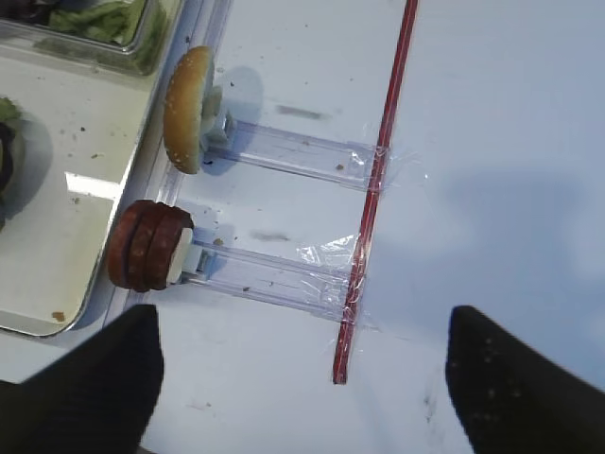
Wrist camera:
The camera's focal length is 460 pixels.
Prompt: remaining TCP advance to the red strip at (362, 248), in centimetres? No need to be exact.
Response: Looks like 24 centimetres.

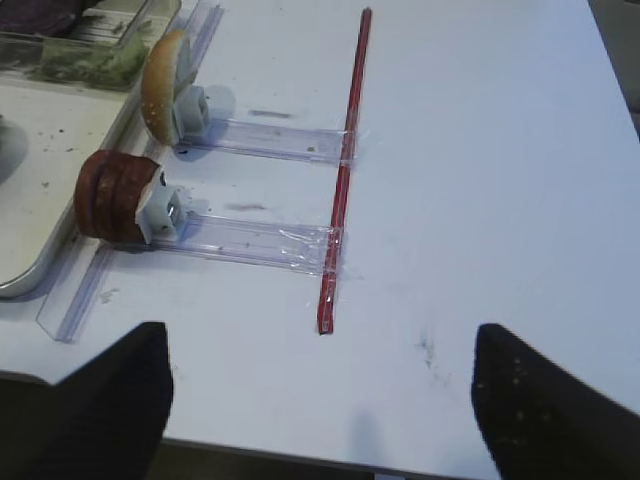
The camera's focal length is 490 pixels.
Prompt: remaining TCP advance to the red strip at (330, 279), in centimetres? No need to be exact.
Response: Looks like 22 centimetres.

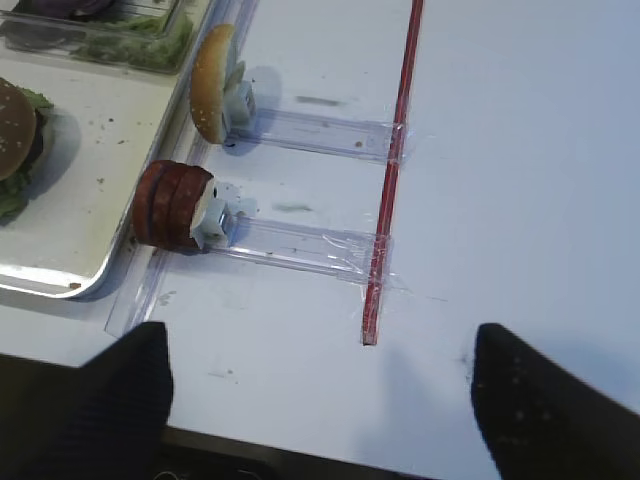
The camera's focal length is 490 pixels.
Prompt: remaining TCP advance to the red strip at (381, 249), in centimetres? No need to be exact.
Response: Looks like 25 centimetres.

